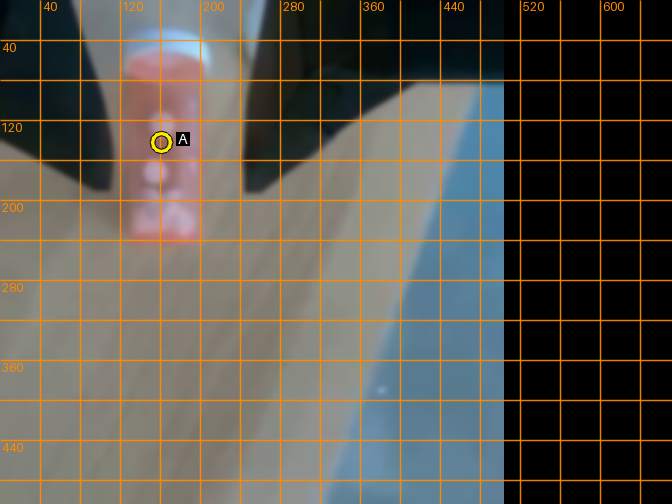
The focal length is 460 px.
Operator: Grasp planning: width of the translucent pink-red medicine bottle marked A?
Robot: It measures about 2.6 centimetres.
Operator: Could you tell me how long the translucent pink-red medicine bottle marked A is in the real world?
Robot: I make the translucent pink-red medicine bottle marked A about 6.9 centimetres.
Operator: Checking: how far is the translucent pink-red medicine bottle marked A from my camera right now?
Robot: Approximately 15.1 centimetres.
